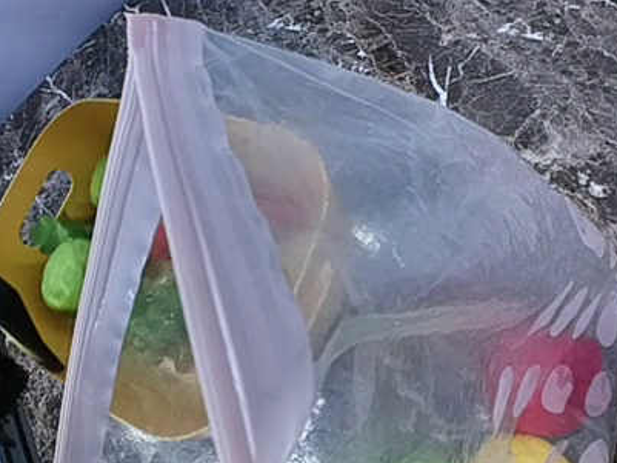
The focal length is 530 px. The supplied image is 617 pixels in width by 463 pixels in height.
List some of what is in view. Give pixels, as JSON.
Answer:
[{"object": "pale zipper", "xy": [211, 297]}]

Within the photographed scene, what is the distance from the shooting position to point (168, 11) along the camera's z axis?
64.6 cm

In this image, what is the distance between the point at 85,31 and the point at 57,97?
0.139m

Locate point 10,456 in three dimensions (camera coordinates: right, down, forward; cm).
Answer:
(-30.2, 23.7, 45.0)

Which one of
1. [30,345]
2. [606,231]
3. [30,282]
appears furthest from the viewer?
[30,282]

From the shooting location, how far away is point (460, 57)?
44.5cm

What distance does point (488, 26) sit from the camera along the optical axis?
0.446 meters

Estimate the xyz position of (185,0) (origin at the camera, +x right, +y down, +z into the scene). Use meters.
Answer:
(-0.158, -0.307, 0.640)

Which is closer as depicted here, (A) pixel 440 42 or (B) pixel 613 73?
(B) pixel 613 73

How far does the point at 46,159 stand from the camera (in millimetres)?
442

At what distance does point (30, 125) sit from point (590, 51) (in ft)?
2.302

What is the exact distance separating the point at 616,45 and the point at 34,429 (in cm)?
65.5

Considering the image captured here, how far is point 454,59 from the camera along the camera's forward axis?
44.6 centimetres

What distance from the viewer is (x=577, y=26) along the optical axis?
16.21 inches

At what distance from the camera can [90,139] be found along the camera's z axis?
1.478ft

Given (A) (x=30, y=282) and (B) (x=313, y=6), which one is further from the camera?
(B) (x=313, y=6)

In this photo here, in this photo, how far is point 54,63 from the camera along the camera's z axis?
739mm

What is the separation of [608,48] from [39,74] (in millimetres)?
775
